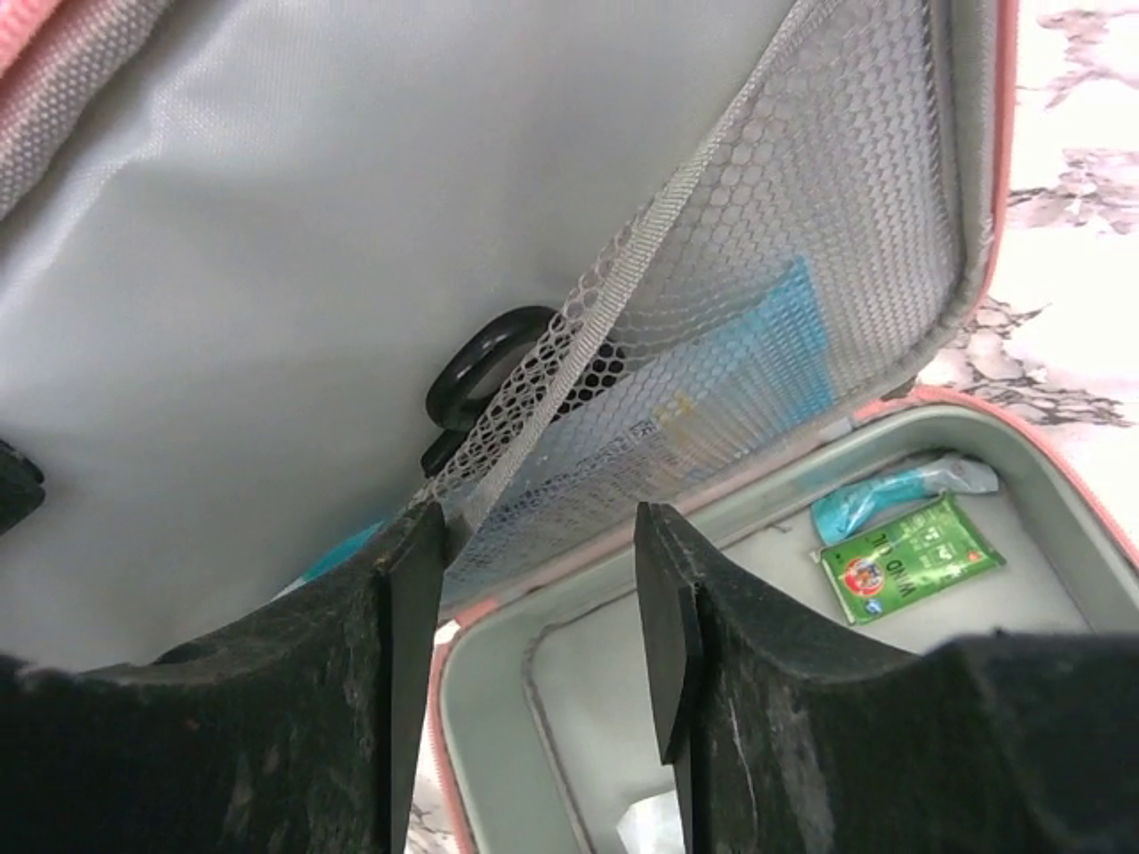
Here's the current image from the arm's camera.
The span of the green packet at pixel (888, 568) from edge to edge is 3.2 cm.
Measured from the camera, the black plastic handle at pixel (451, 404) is 12.8 cm away.
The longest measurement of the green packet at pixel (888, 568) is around 5.9 cm.
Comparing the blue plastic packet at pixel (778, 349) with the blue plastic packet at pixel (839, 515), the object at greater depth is the blue plastic packet at pixel (839, 515).
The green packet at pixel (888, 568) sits 28.5 cm from the camera.
